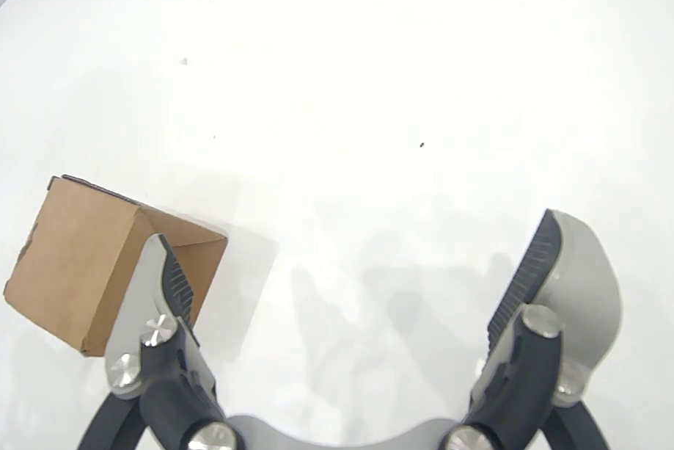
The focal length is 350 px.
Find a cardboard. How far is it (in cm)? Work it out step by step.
Position in the image: (72, 271)
Edges: (80, 351), (141, 204)
Apparent size = √((141 − 80)² + (351 − 204)²) = 159 px
True size ≈ 8.0 cm
Distance from the camera = focal length × true size ÷ apparent size = 350 × 8.0 ÷ 159 = 17.6 cm
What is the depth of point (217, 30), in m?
0.34
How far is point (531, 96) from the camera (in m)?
0.22
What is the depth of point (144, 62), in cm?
36.4
